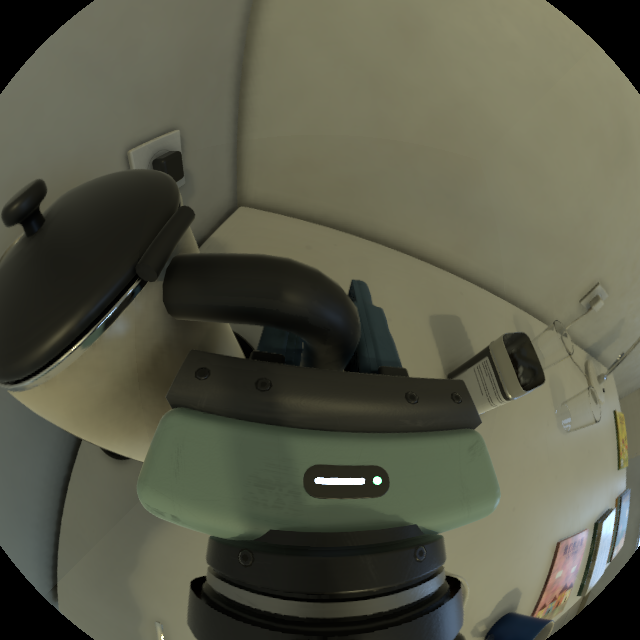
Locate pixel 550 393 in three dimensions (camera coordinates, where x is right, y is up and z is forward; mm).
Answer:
(495, -158, 315)

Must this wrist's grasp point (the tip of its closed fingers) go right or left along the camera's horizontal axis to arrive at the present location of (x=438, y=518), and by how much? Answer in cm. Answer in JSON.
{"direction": "right", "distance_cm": 2.3}

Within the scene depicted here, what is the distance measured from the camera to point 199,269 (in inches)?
2.54

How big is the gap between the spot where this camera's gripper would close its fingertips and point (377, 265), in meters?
0.28

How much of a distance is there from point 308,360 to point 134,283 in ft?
0.25

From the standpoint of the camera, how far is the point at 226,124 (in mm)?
277

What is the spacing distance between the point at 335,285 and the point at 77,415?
0.10m

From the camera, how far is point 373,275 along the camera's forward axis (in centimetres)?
38.3

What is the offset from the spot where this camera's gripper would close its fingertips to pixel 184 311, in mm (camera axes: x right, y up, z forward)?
(-47, -14, -85)

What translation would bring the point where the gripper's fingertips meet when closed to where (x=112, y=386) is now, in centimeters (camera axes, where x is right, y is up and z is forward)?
(-6.9, -3.8, -10.1)

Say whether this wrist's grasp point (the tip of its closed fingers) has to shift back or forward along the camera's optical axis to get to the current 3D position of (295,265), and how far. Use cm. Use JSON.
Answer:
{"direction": "back", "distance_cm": 8.1}

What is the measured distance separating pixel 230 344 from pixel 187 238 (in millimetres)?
79

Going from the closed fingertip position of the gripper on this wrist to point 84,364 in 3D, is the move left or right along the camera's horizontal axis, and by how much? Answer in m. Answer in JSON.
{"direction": "left", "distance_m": 0.068}

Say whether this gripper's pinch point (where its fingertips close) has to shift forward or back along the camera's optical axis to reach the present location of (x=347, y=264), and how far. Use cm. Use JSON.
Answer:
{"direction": "forward", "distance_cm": 23.4}

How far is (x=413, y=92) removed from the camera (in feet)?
0.69

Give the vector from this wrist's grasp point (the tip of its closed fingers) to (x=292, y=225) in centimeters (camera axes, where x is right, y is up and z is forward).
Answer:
(-5.6, 16.3, 27.1)

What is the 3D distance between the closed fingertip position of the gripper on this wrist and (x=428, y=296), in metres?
0.30

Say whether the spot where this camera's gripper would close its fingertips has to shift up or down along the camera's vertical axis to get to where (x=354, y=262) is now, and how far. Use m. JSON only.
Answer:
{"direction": "up", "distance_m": 0.081}

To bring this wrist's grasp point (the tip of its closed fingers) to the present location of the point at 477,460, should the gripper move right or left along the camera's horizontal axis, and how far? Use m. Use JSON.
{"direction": "right", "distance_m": 0.040}

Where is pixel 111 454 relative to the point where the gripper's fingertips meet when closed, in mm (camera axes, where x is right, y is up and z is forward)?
(-230, -163, 1)
